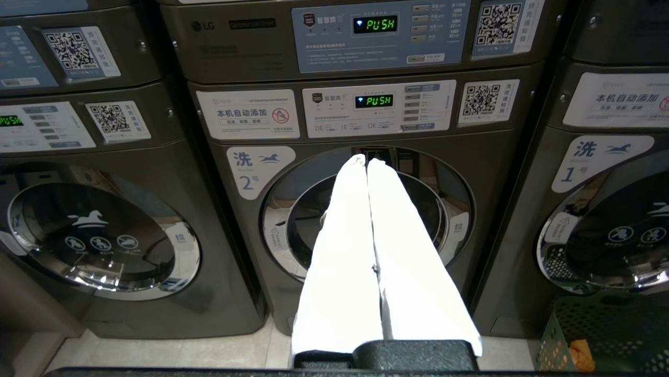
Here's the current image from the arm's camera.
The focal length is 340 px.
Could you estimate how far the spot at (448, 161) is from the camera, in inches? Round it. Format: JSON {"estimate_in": 29}
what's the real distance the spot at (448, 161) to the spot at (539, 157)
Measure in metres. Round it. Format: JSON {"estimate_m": 0.20}
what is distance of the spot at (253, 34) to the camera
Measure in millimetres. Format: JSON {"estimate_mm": 565}
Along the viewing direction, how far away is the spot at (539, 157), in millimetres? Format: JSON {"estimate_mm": 742}
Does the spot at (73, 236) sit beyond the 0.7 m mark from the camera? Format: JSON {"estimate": true}
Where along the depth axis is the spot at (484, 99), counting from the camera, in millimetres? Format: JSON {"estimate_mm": 648}
